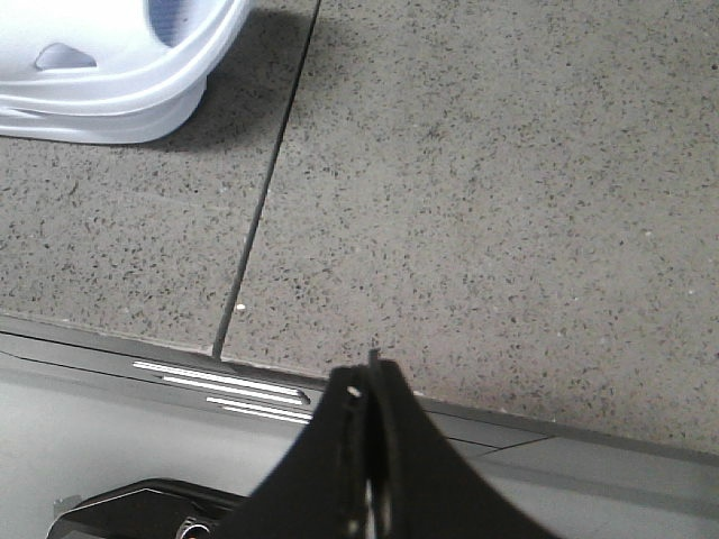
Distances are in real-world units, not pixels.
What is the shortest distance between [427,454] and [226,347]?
8.07 inches

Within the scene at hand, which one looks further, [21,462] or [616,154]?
[21,462]

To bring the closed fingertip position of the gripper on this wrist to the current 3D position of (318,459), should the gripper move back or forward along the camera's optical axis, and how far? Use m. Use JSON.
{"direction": "back", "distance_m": 0.038}

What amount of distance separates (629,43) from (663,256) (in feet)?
0.451

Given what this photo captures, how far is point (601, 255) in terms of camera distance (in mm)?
282

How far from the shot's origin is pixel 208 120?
1.052 feet

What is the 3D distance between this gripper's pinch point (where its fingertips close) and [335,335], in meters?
0.155

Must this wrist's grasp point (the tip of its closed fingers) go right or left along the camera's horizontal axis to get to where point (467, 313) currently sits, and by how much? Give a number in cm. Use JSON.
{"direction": "right", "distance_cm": 5.2}

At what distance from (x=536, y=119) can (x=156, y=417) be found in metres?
1.073

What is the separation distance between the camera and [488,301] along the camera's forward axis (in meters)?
0.274

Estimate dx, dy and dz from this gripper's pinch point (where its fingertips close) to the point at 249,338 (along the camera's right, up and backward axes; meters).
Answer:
(-0.055, -0.008, -0.155)

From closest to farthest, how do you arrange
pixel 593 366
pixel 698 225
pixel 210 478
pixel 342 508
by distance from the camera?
pixel 342 508
pixel 593 366
pixel 698 225
pixel 210 478

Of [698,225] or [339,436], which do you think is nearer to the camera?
[339,436]

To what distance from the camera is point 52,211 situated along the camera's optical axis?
30.1 centimetres

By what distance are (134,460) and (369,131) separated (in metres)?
1.054

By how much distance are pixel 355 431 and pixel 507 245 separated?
0.216m

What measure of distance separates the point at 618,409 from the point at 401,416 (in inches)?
7.97

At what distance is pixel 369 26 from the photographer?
34.4 centimetres

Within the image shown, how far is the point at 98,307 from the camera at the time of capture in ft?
0.917

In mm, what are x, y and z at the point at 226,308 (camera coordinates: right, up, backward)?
(-65, -26, -279)

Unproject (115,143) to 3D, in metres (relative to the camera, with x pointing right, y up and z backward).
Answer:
(-0.134, 0.063, -0.311)

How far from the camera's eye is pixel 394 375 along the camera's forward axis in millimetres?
107

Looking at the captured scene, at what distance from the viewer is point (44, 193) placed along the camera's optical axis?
0.305 metres

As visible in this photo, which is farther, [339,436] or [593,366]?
[593,366]

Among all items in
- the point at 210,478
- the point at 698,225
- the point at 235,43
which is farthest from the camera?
the point at 210,478

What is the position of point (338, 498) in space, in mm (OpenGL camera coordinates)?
(-2, -30, -69)

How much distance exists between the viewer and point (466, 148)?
308 millimetres
